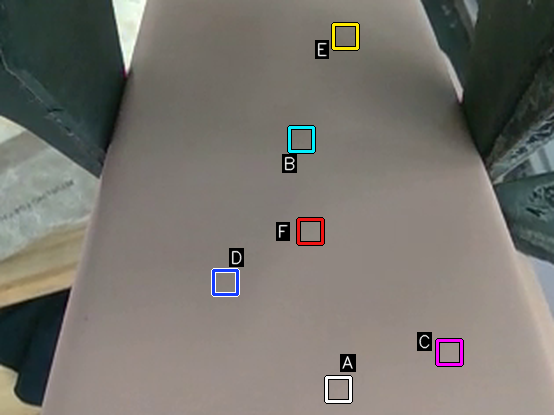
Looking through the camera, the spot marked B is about 121mm away.
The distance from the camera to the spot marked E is 148mm.
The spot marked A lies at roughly 85mm from the camera.
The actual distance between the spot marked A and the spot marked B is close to 50mm.
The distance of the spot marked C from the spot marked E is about 80mm.
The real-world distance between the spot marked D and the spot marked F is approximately 17mm.
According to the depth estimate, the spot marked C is 91mm from the camera.
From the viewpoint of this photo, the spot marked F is 105mm away.
